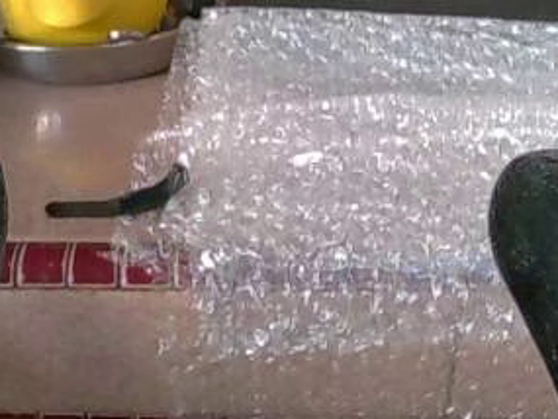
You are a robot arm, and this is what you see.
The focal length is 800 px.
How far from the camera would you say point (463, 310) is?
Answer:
28.1 cm.
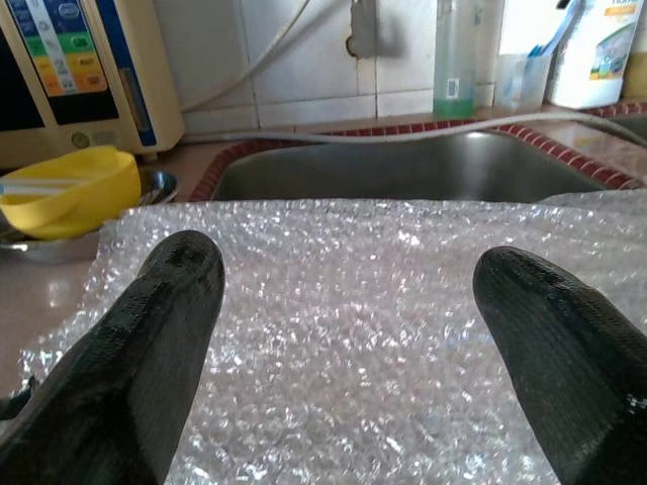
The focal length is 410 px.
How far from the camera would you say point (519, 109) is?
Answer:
60.9 cm.
